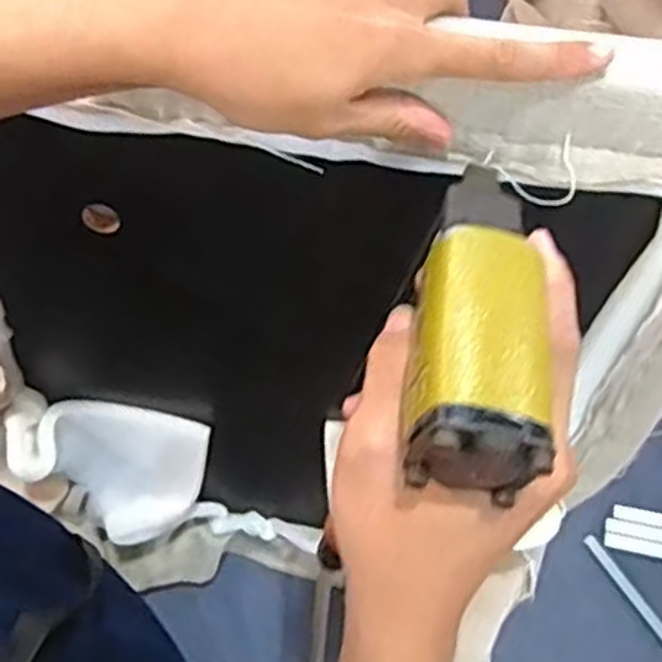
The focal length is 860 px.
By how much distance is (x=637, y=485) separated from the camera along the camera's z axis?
751 millimetres

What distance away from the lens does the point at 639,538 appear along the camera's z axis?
746mm

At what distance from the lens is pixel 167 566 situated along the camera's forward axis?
26.57 inches

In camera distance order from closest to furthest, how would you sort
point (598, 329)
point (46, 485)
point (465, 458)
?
1. point (465, 458)
2. point (598, 329)
3. point (46, 485)

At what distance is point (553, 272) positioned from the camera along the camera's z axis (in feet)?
1.088

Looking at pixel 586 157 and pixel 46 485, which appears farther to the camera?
pixel 46 485

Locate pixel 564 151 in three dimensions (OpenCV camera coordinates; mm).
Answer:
(103, -81, 388)

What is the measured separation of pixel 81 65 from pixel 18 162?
11.20 inches

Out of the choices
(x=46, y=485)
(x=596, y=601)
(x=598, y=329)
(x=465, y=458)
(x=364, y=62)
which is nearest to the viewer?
(x=465, y=458)

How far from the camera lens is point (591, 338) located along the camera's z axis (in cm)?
46.5

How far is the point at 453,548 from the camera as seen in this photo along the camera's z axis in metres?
0.333

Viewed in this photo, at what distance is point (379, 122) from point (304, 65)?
0.051m

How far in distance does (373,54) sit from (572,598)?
1.776ft

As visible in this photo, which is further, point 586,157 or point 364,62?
point 586,157

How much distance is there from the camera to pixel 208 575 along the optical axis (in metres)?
0.687

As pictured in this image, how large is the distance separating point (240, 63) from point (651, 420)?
0.357 meters

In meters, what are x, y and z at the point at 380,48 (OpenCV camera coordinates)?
(0.019, -0.111, 0.332)

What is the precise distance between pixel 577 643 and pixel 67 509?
416mm

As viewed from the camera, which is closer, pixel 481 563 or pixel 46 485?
pixel 481 563

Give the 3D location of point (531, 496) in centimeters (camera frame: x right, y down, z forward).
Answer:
(7.2, 6.0, 32.9)

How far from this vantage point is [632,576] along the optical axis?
74.2cm

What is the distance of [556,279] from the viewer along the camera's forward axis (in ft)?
1.085
